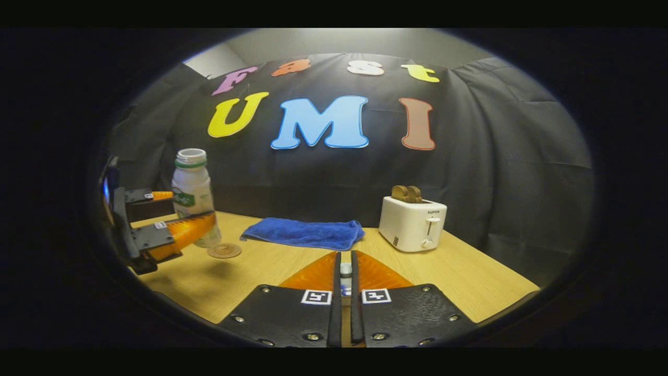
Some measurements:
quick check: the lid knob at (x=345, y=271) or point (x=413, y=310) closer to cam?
point (x=413, y=310)
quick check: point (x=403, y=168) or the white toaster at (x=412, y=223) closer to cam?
white toaster at (x=412, y=223)
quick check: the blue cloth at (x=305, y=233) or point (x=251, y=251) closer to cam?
point (x=251, y=251)
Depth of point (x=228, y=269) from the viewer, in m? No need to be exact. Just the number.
0.27
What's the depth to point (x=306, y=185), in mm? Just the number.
611
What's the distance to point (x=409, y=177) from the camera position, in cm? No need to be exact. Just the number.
58
